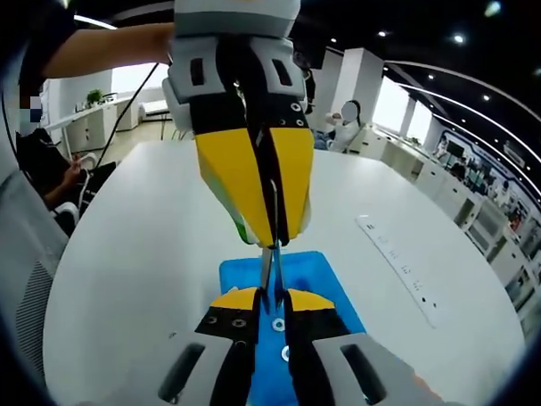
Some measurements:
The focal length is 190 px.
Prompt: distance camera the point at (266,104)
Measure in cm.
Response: 8.0 cm.

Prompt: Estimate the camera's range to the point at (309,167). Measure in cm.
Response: 7.7 cm.

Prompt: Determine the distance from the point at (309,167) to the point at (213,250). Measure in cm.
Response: 21.8 cm.

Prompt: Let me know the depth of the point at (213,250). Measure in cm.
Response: 25.4 cm.

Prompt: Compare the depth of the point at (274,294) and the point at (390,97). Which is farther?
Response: The point at (390,97).

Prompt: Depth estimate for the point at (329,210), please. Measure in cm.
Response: 39.7 cm.

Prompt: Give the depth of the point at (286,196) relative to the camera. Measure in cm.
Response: 7.2 cm.

